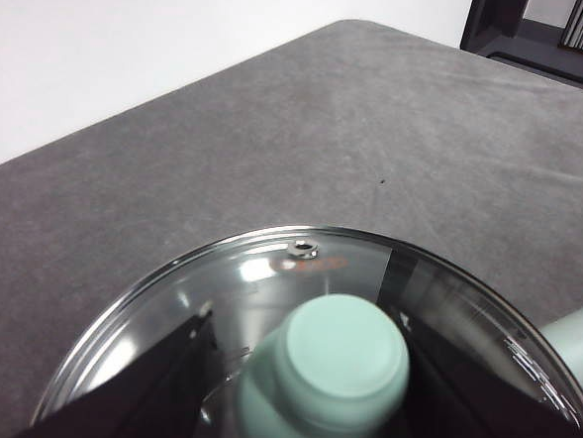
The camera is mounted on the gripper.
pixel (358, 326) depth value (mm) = 102
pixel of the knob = (343, 348)
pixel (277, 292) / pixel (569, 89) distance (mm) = 626
